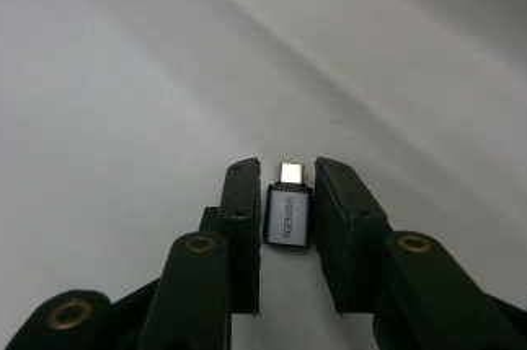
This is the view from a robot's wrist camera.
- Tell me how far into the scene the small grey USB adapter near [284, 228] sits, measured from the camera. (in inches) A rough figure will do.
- 4 in.
